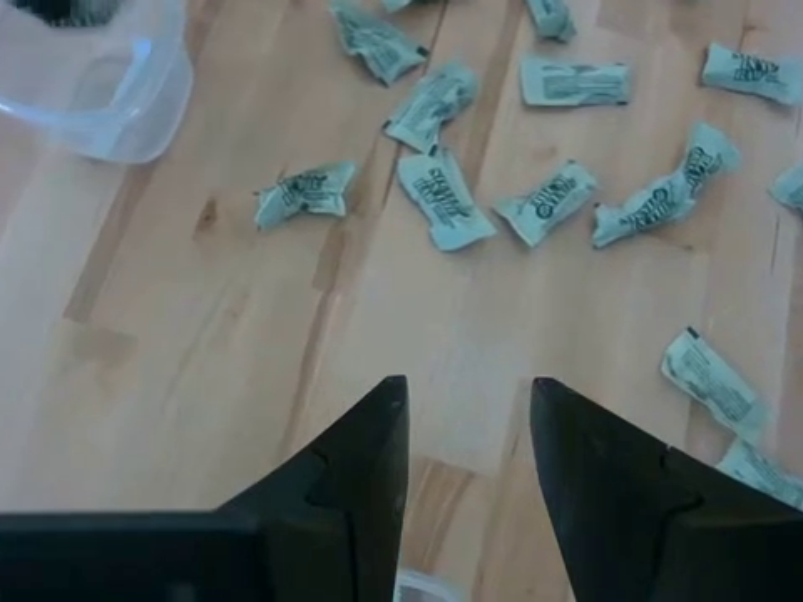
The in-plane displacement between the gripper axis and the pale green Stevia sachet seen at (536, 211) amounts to 0.047 meters right and 0.007 meters up.
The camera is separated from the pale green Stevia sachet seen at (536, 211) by 0.275 meters.
